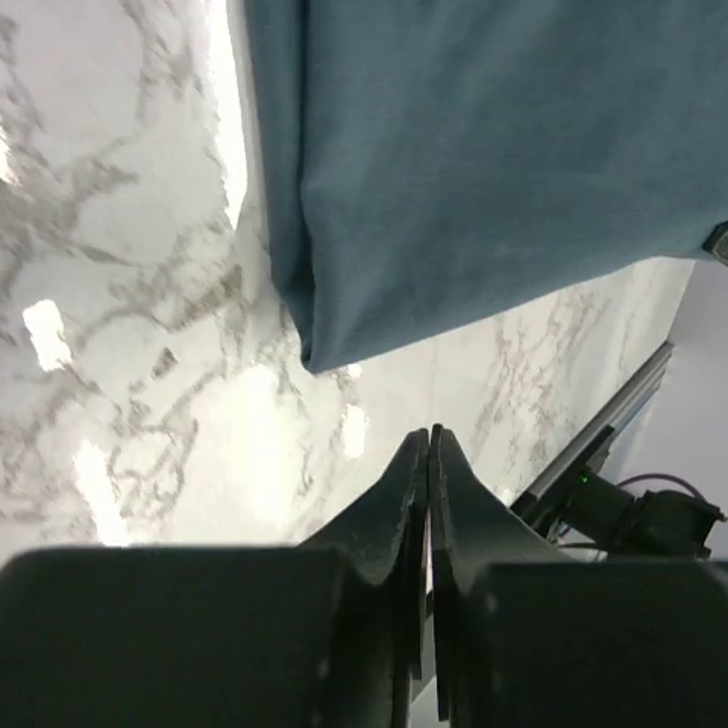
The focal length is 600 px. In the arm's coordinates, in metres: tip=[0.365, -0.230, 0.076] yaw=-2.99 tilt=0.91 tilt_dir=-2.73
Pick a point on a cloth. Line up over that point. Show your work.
Cloth: at (473, 158)
Where the gripper would land: (249, 338)
Gap right in the image ≈ 0.078 m
Gap up in the image ≈ 0.040 m
Image right, in the arm's axes = (cos(yaw), sin(yaw)) = (cos(-2.99), sin(-2.99)) = (-0.989, -0.151)
Image up, in the arm's axes = (-sin(yaw), cos(yaw)) = (0.151, -0.989)
Move = gap right × image right + gap up × image up = 0.078 × (-0.989, -0.151) + 0.040 × (0.151, -0.989) = (-0.071, -0.051) m
New position = tip + move = (0.365, -0.230) + (-0.071, -0.051) = (0.294, -0.281) m
Length of the move = √((-0.071)² + (-0.051)²) = 0.087 m
Lined up before moving (within 0.02 m)? 0.087 ≥ 0.02, so no
